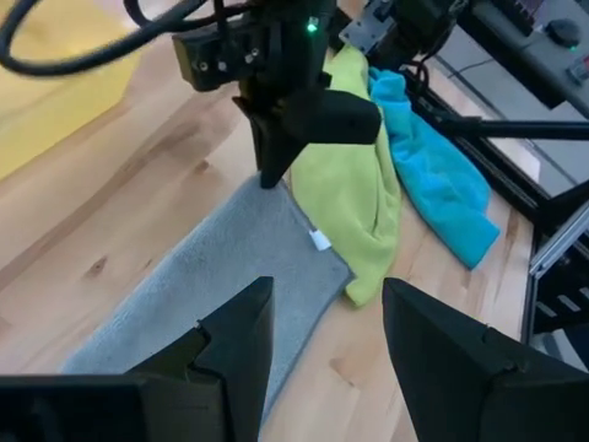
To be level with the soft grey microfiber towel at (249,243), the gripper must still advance 25.8 centimetres.
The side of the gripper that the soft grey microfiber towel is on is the left.
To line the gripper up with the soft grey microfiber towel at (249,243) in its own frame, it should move 5.3 centimetres to the left and 9.3 centimetres down.
